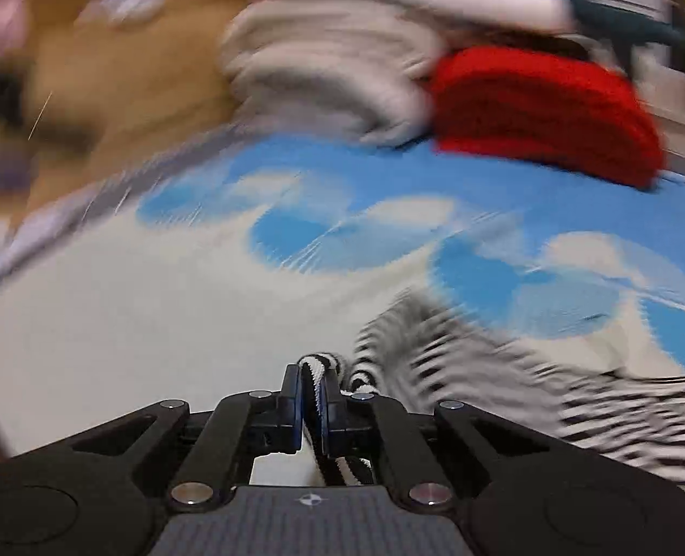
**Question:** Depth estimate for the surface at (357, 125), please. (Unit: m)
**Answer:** The depth is 0.937 m.

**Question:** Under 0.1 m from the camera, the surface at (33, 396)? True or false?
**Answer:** false

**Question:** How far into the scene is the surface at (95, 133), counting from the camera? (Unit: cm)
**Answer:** Roughly 80.6 cm from the viewpoint.

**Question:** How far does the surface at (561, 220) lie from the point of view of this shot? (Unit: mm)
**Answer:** Close to 623 mm.

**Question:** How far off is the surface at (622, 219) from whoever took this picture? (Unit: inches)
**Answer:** I'd estimate 24.6 in.

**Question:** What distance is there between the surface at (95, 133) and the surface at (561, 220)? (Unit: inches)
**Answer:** Approximately 40.3 in.

